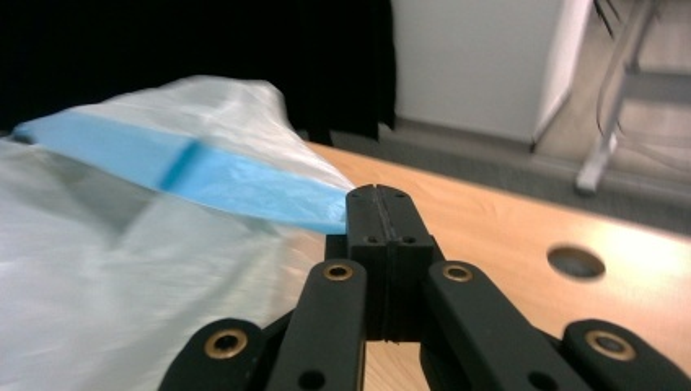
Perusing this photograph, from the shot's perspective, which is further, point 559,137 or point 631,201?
point 559,137

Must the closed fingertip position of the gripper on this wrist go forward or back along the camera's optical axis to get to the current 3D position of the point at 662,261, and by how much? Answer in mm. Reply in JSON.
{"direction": "forward", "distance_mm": 222}

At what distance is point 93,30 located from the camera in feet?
3.18

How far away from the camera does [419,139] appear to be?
6.286 ft

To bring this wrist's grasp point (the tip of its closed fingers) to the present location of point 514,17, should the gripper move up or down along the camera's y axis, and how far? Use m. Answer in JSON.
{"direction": "up", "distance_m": 0.727}

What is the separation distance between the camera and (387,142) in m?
1.94

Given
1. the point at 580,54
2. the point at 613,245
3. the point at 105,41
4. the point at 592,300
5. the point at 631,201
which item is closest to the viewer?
the point at 592,300

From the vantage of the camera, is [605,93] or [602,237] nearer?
[602,237]

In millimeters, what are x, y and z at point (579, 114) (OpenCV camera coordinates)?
(1299, -443, 1947)

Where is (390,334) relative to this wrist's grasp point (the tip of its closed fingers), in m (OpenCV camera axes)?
(0.002, 0.027, -0.028)

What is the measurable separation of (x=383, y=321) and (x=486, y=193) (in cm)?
40.8

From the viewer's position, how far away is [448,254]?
372 mm

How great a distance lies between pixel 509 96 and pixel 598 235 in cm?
141.3

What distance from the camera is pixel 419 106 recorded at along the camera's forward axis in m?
1.91

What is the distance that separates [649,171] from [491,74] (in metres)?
0.77

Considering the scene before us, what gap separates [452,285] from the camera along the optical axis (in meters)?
0.07

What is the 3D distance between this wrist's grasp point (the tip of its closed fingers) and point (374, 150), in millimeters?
1783

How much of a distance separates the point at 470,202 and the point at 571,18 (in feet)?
5.20

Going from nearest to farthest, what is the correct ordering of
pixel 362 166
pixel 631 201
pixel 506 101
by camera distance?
pixel 362 166 → pixel 631 201 → pixel 506 101

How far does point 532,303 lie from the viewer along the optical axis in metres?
0.31

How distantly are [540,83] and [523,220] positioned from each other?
1.37 m

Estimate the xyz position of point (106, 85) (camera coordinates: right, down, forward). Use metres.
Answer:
(-0.706, -0.325, 1.043)

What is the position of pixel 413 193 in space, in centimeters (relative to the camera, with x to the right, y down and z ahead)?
(9.1, -0.2, 47.0)

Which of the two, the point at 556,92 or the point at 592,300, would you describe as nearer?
the point at 592,300

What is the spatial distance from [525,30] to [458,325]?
5.559ft

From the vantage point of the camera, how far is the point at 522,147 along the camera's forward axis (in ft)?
5.48

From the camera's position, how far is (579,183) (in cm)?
140.3
